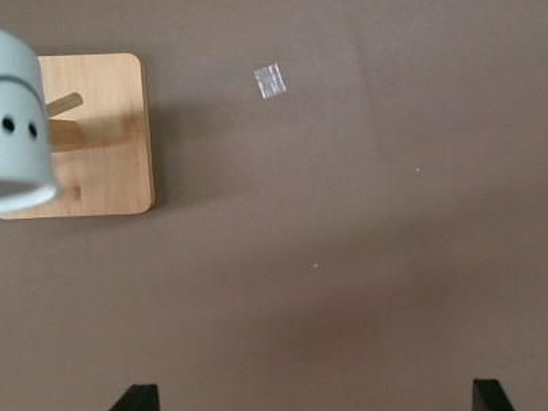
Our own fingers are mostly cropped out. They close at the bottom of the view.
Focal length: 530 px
Query: What tool-frame translation puts the tip on the small pale scrap @ (x=271, y=83)?
Result: I'd say 0.072 metres left, 0.139 metres up and 0.381 metres forward.
